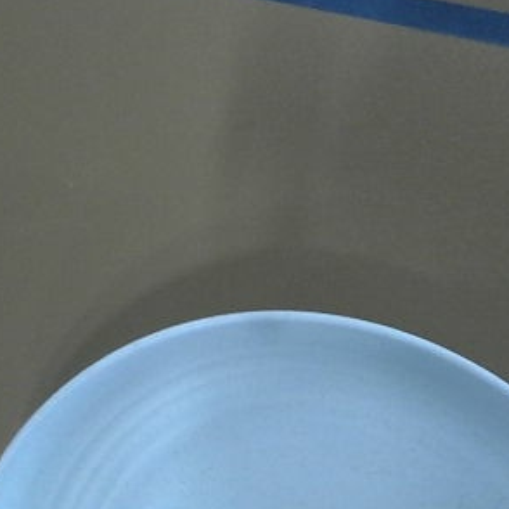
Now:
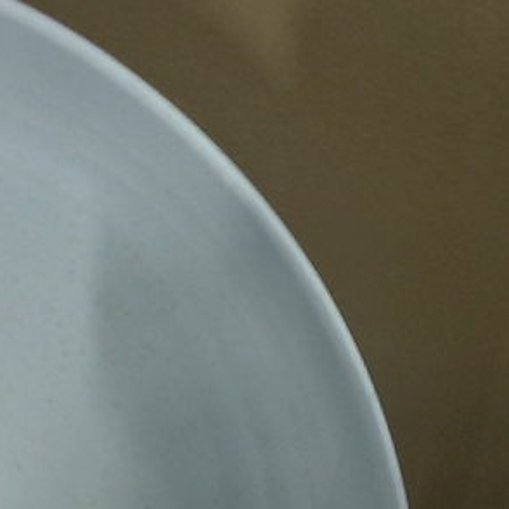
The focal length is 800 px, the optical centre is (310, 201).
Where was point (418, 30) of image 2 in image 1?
out of view
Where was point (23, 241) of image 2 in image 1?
[431, 481]
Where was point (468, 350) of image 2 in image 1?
out of view
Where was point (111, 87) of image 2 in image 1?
out of view
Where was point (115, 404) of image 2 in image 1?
out of view
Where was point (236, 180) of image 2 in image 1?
out of view
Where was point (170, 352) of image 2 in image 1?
out of view
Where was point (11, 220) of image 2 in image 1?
[425, 468]
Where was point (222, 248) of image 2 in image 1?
out of view
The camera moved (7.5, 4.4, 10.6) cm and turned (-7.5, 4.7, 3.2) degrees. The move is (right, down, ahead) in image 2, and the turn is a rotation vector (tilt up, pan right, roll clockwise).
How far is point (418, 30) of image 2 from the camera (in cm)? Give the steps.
Match in image 1: out of view, so can't triangulate
Estimated depth: about 14.4 cm
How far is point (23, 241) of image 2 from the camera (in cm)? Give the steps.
Match in image 1: (431, 481)
Lens distortion: small
Corrected for the turn = (431, 481) rotated by (7.5, -4.7, -3.2) degrees = (373, 361)
Disparity in x = 373 - 23 = 350 px
Pixels from centre = 373 - 310 = 63 px
Depth = (focal length * move right - pixels from centre * move ahead) / disparity = (800 * 7.5 - 63 * 10.6) / 350 = (6000 - 667.8) / 350 = 5332.2 / 350 = 15.2 cm
